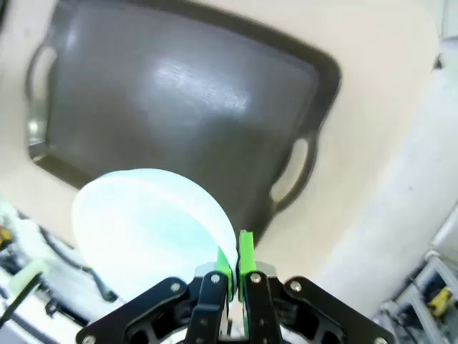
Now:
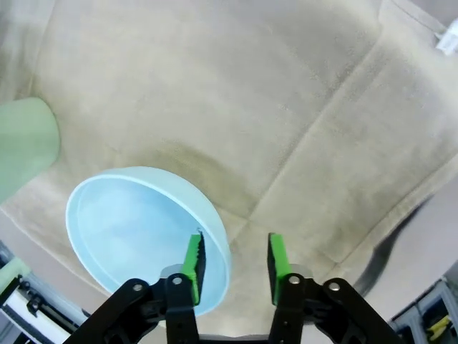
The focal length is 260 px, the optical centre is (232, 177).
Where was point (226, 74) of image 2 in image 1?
[212, 61]
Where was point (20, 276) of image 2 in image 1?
[41, 272]
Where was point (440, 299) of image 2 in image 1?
[436, 273]
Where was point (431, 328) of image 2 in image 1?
[433, 302]
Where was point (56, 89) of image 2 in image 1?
[112, 79]
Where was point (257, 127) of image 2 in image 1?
[230, 85]
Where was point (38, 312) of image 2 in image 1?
[55, 313]
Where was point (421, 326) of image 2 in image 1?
[422, 302]
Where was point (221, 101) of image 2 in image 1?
[211, 75]
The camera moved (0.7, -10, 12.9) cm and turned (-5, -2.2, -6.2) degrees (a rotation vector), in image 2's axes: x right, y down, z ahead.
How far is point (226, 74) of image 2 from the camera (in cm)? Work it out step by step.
Match in image 1: (212, 61)
Lens distortion: too large to triangulate
Depth ≈ 13.7 cm
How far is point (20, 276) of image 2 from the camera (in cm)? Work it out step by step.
Match in image 1: (41, 272)
Lens distortion: too large to triangulate
Depth ≈ 50.8 cm
